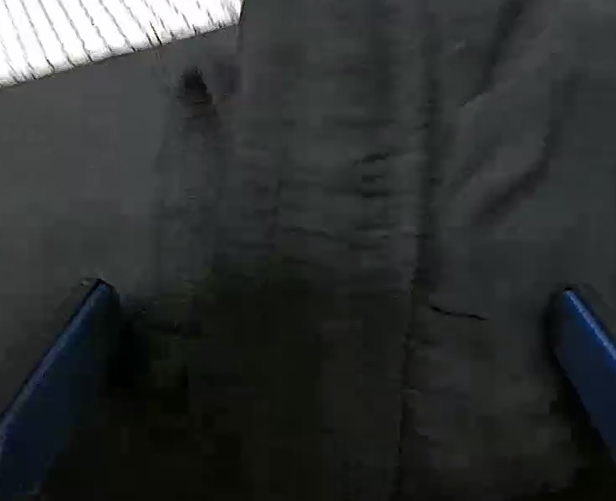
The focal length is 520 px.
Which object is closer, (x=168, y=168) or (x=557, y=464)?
(x=557, y=464)

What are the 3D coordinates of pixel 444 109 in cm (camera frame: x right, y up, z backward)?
(3.9, 3.9, -14.0)

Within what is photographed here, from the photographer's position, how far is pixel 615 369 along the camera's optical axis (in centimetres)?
8.1

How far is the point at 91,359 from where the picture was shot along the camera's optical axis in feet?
0.343

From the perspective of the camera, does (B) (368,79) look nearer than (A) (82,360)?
No

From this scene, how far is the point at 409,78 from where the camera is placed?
0.139 metres

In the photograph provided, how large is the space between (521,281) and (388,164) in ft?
0.149

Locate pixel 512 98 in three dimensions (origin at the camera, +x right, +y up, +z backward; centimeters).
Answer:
(6.0, 4.3, -14.0)

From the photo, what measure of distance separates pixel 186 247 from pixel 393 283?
5.5 centimetres

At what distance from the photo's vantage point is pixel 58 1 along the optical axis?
21.1 cm

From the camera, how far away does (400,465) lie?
0.114 meters

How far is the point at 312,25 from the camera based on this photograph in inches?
5.72

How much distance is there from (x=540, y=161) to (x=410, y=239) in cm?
4.6

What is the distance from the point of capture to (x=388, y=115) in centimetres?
13.5

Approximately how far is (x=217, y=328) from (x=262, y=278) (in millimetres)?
16

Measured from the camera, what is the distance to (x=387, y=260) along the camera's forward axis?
0.400ft

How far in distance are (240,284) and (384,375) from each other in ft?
0.129

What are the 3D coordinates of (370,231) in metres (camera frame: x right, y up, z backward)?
(0.015, 0.005, -0.124)

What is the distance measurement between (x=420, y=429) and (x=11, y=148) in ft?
0.497

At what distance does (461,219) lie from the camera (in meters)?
0.128
